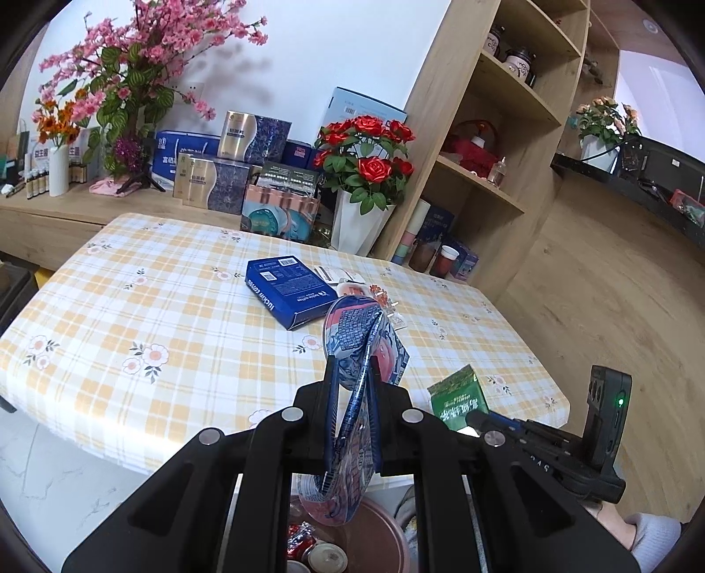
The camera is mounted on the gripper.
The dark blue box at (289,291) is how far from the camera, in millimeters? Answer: 447mm, roughly.
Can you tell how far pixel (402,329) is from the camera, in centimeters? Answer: Its depth is about 54.5cm.
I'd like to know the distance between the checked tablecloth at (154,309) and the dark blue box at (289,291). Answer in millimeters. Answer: Somewhere around 230mm.
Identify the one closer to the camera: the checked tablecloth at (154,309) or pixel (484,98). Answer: It's the checked tablecloth at (154,309).
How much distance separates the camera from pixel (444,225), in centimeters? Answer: I'd estimate 108.4cm.
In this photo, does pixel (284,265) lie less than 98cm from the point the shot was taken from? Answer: Yes.
